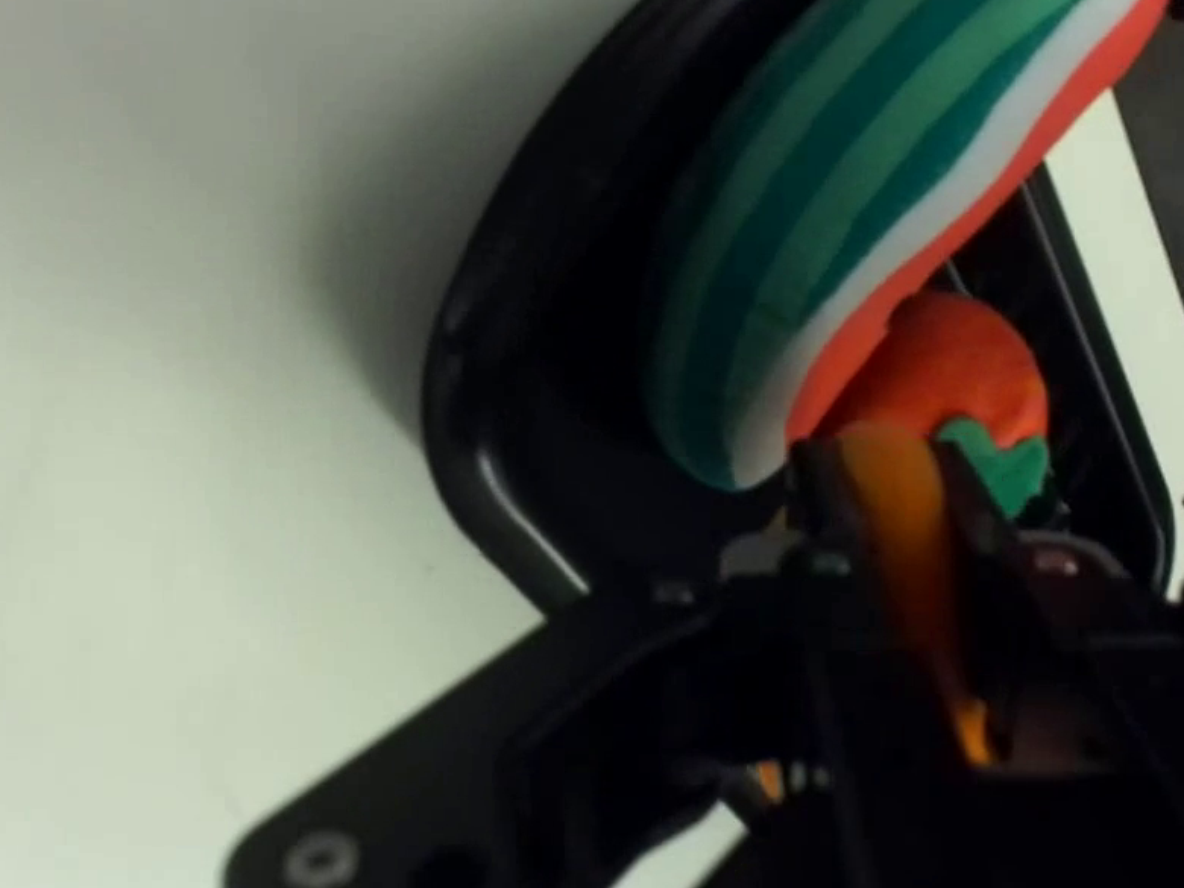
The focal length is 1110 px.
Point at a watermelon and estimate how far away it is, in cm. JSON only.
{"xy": [888, 173], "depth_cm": 17.2}
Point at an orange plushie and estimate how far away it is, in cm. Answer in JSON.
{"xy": [910, 541], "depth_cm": 14.5}
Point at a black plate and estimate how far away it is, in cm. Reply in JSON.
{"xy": [588, 425], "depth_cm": 21.7}
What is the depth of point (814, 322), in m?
0.184
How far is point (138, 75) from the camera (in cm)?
16.2
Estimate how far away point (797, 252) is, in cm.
18.0
